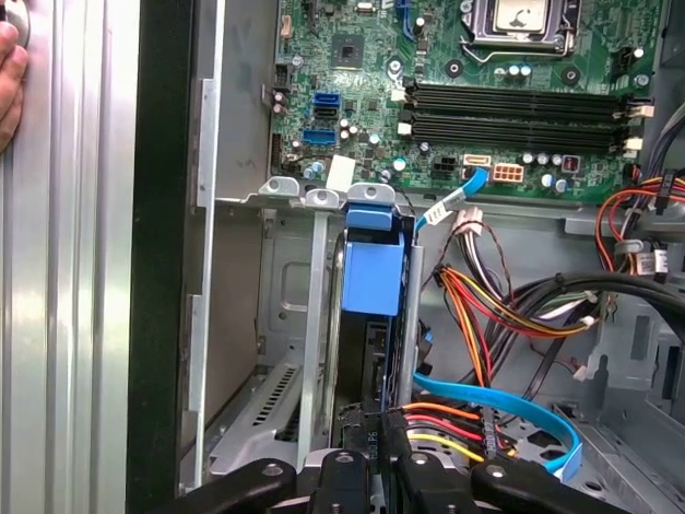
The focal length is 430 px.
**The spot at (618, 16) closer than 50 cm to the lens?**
yes

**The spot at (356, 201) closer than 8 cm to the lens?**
no

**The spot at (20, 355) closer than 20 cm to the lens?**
no

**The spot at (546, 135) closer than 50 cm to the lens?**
yes

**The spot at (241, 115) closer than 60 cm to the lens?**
yes

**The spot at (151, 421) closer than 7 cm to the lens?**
no

